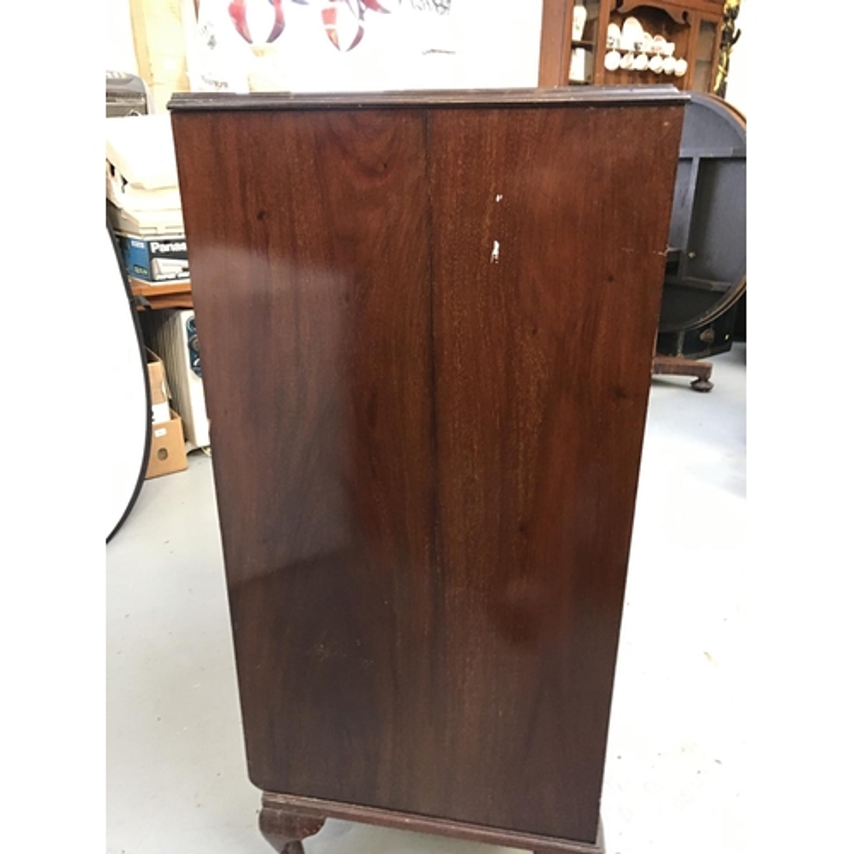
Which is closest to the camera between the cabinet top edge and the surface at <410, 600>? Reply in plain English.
That would be the cabinet top edge.
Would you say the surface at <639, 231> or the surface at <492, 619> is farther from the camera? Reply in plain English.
The surface at <492, 619>.
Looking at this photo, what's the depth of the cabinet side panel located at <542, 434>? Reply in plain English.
It's roughly 119 cm from the lens.
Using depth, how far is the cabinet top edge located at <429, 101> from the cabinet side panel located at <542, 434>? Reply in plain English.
Roughly 38 cm.
